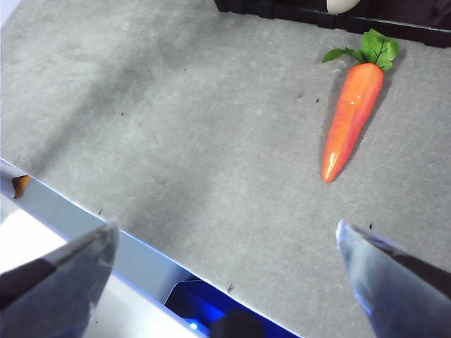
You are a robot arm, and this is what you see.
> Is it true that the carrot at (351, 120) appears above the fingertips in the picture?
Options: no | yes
yes
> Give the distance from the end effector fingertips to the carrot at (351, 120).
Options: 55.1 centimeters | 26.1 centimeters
26.1 centimeters
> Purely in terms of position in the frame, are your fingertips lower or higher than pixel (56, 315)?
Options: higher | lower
higher
